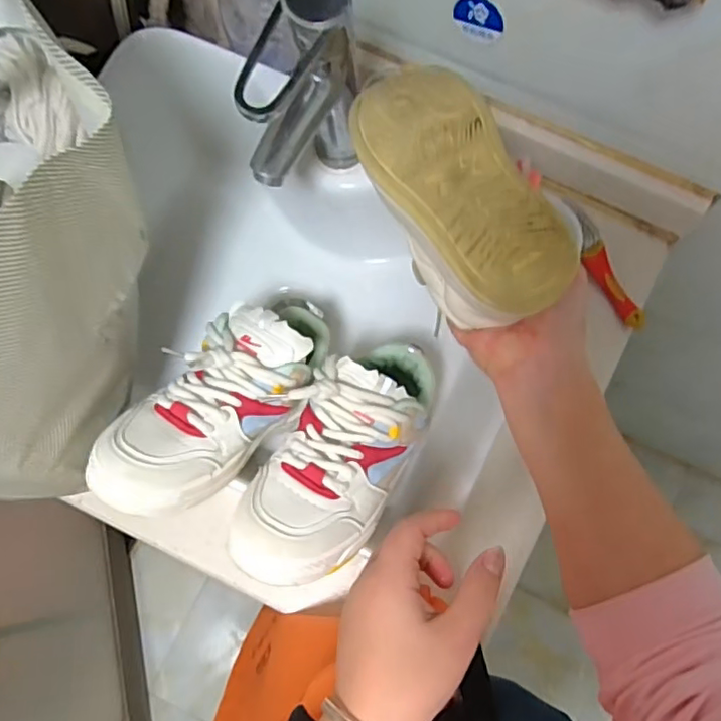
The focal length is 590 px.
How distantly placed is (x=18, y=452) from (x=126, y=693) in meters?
1.095

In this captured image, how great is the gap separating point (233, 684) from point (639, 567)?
51.2 centimetres

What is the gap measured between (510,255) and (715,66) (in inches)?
12.52

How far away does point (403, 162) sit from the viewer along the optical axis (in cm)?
41.8

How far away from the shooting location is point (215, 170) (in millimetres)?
689

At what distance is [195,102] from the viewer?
66.7 centimetres

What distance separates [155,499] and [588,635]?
0.316 meters

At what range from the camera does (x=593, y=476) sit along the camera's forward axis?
35.9 cm

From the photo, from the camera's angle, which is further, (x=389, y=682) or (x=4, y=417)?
(x=4, y=417)

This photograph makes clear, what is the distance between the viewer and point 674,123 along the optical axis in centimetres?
59.9

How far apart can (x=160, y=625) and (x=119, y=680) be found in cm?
16.0

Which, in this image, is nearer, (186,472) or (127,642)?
(186,472)

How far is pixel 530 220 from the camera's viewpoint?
1.258ft

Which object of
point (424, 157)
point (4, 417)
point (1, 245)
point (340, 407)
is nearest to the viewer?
point (1, 245)

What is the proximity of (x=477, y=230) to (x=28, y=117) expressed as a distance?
1.058 ft

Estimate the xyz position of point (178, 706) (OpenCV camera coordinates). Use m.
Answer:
(-0.436, 0.831, 1.302)

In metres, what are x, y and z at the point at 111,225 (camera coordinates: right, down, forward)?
(-0.160, -0.083, 0.403)

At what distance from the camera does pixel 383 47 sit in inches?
27.07

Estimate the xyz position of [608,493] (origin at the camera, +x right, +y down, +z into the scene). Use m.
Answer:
(0.155, 0.085, 0.353)

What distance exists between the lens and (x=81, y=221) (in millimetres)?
371

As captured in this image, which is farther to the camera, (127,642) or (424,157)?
(127,642)

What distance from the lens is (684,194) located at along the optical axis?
0.627 meters

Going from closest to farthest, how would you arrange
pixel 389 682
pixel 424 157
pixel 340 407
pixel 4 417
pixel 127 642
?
1. pixel 389 682
2. pixel 4 417
3. pixel 424 157
4. pixel 340 407
5. pixel 127 642
